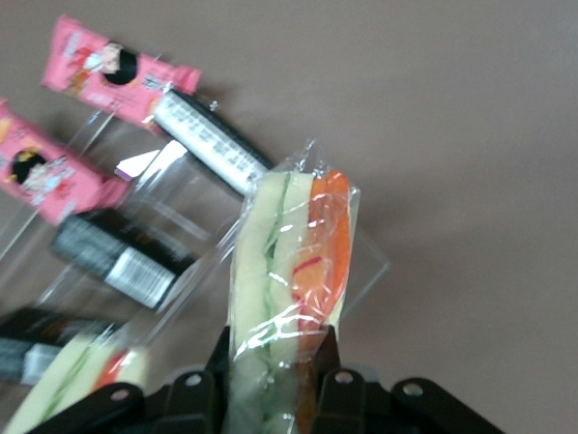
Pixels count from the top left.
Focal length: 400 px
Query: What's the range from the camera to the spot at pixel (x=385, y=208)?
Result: 0.363 m
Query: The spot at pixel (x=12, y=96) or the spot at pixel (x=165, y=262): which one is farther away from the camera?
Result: the spot at pixel (x=12, y=96)
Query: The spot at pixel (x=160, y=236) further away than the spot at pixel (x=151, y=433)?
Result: yes
